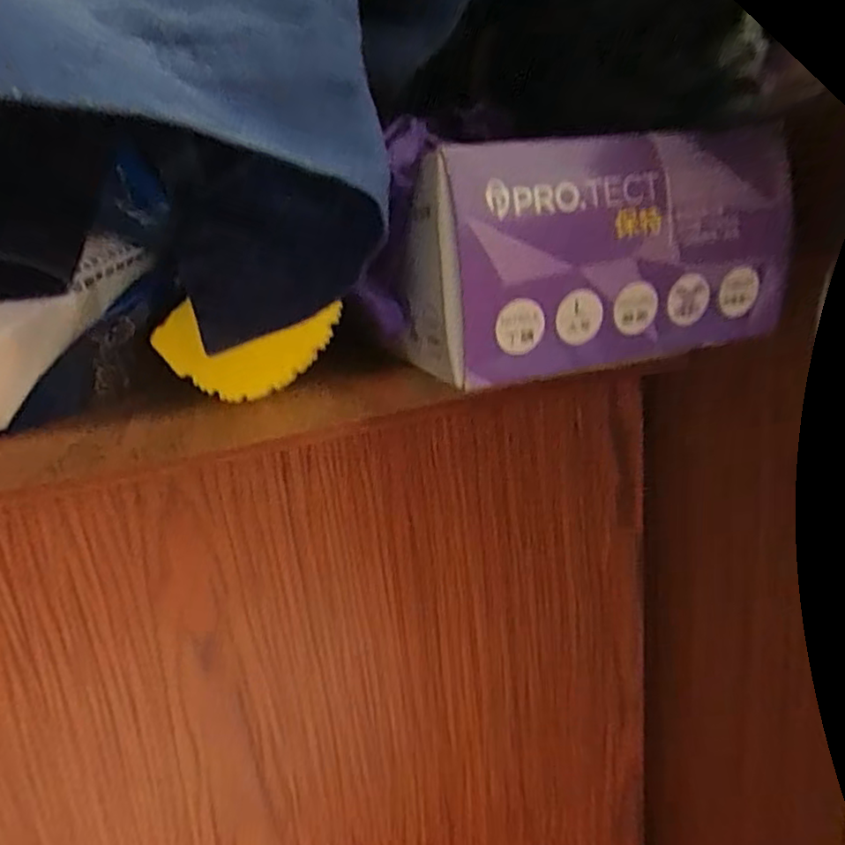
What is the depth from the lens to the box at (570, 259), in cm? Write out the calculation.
Opposite edges: (405, 266), (791, 246)
Real size across the line of sight ≈ 12.7 cm
Apparent size = sqrt((791 - 405)^2 + (266 - 246)^2) = 387 px
Focal length ≈ 660 px
Distance = focal length * real size / apparent size = 660 * 12.7 / 387 = 21.7 cm
